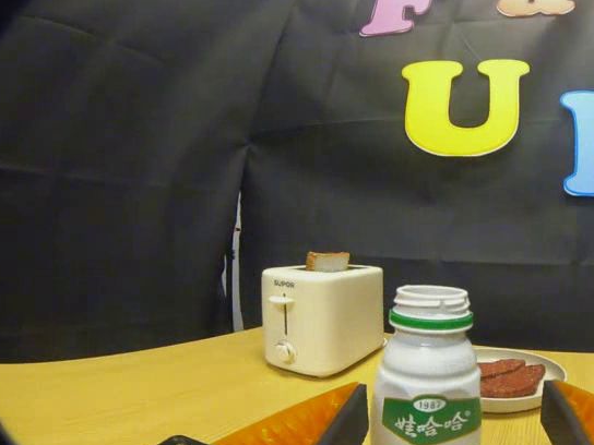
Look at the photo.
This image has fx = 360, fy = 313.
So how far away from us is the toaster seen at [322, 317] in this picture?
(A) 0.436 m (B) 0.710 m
(A) 0.436 m
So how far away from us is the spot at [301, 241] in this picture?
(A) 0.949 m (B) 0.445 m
(A) 0.949 m
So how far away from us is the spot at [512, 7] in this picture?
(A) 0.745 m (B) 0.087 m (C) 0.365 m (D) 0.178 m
(A) 0.745 m
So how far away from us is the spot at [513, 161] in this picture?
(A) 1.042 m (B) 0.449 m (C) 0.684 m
(C) 0.684 m
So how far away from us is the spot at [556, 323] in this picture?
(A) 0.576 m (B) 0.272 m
(A) 0.576 m
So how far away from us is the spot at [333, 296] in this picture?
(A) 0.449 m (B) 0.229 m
(A) 0.449 m
